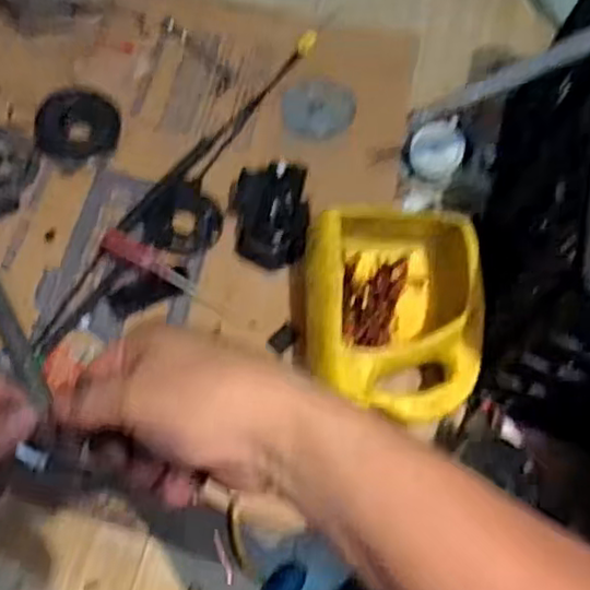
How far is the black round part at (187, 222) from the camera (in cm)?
90.0
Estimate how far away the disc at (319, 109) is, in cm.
97.4
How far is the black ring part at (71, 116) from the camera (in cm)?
94.2
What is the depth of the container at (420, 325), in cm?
79.1
